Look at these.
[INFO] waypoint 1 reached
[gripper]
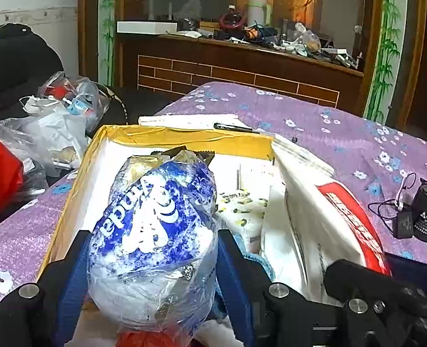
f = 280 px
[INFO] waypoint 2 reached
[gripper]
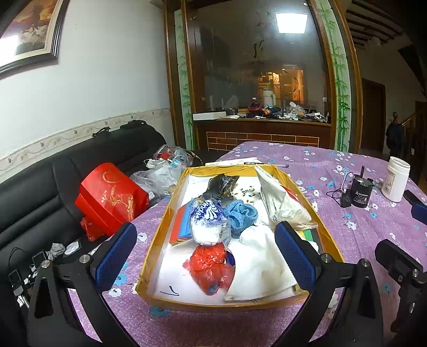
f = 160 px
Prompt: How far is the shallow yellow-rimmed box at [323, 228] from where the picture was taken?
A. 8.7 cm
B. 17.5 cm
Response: B

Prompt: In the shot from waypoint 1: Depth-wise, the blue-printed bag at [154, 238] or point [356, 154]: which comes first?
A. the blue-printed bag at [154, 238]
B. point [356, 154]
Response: A

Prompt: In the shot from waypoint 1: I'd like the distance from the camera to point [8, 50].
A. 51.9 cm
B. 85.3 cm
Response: B

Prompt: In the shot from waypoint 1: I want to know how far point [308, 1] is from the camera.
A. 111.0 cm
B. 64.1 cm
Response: A

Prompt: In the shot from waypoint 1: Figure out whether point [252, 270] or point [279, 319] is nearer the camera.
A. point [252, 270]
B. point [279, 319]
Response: B

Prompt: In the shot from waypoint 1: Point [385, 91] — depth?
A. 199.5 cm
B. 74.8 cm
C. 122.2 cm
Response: C

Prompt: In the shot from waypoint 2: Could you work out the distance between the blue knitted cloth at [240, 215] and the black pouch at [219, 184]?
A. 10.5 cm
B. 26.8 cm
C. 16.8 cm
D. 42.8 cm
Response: A

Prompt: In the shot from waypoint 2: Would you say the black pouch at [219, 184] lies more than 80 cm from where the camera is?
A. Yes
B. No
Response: B

